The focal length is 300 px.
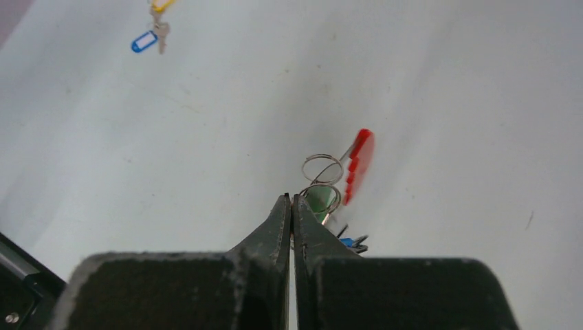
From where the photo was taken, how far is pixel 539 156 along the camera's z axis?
36.9 centimetres

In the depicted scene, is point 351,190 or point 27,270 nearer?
point 351,190

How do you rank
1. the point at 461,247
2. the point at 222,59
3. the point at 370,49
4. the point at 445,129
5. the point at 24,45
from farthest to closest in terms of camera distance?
the point at 24,45 → the point at 222,59 → the point at 370,49 → the point at 445,129 → the point at 461,247

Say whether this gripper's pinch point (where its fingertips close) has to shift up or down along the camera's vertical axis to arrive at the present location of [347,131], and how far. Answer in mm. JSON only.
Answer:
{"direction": "up", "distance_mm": 65}

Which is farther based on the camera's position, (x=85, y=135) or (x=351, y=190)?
(x=85, y=135)

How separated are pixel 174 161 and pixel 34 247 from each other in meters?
0.250

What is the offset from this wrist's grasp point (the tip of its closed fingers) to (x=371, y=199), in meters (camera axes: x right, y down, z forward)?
(0.102, 0.027, 0.238)

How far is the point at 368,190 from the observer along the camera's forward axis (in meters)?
0.390

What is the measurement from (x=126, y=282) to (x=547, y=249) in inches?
18.11

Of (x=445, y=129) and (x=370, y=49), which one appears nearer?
(x=445, y=129)

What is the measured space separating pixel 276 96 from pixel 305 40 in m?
0.096

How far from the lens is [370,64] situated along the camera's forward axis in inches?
16.52

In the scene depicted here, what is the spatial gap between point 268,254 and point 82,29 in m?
0.606

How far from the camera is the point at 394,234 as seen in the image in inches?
14.80

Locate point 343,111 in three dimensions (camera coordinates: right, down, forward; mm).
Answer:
(69, -76, 413)

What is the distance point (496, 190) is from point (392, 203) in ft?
0.423

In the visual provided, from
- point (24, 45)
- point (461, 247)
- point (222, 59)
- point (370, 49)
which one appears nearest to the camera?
point (461, 247)

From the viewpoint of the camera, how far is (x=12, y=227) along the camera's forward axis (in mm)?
451

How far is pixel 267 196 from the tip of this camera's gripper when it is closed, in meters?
0.260

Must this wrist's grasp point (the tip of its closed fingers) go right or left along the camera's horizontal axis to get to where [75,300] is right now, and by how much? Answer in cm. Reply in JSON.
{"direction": "left", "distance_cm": 2.3}

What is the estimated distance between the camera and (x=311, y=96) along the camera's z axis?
423 millimetres

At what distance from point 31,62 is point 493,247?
75.7cm

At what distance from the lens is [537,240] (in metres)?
0.352

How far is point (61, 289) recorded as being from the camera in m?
0.426

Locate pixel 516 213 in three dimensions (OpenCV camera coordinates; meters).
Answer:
(0.275, 0.058, 0.361)

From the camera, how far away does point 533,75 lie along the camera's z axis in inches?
15.24

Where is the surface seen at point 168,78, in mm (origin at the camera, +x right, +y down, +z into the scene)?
(-196, -138, 459)
